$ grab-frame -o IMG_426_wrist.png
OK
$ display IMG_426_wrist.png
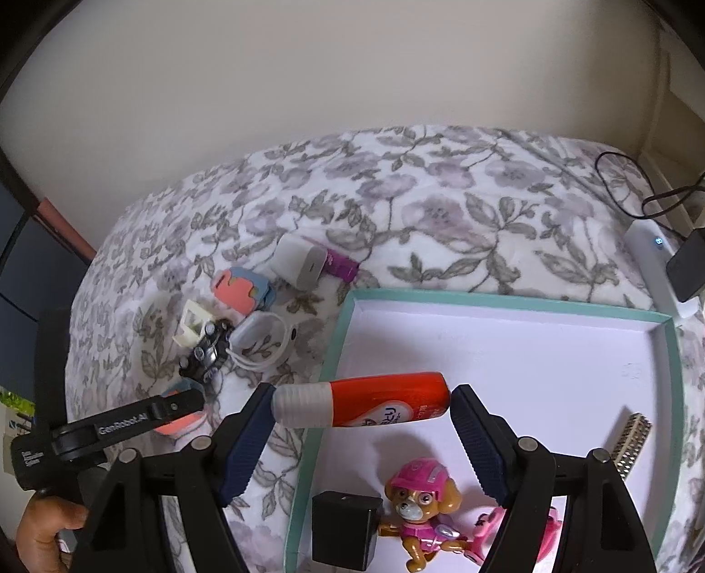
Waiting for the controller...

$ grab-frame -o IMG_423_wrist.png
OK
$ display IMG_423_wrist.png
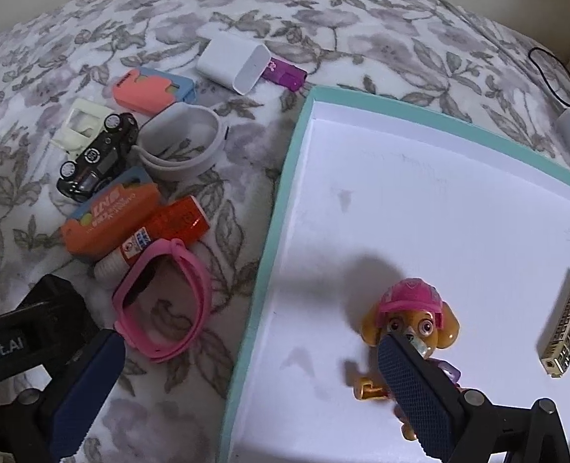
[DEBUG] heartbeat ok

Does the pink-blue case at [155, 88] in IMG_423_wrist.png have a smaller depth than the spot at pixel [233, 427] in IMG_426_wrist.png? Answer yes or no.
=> No
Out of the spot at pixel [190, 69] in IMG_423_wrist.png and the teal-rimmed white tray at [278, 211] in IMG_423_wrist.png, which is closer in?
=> The teal-rimmed white tray at [278, 211] in IMG_423_wrist.png
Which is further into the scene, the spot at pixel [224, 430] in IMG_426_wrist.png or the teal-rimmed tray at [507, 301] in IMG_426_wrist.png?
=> The teal-rimmed tray at [507, 301] in IMG_426_wrist.png
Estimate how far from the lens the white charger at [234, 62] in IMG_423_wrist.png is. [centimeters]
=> ~19.7 centimeters
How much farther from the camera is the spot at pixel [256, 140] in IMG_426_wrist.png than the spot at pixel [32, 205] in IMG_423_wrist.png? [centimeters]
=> 27.8 centimeters
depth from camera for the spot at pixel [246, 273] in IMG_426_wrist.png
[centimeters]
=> ~27.8 centimeters
